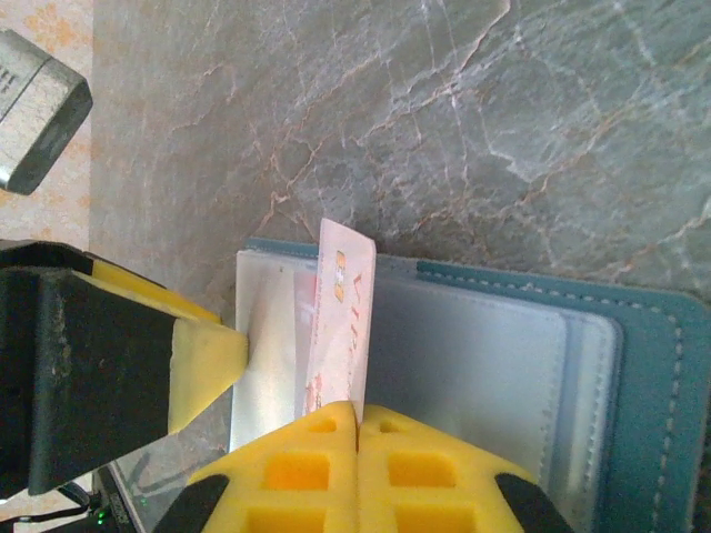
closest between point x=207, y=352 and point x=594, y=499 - Point x=594, y=499
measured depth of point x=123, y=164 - 36.9 centimetres
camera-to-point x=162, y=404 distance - 12.9 centimetres
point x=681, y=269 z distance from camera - 6.8 centimetres
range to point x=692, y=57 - 6.7 centimetres
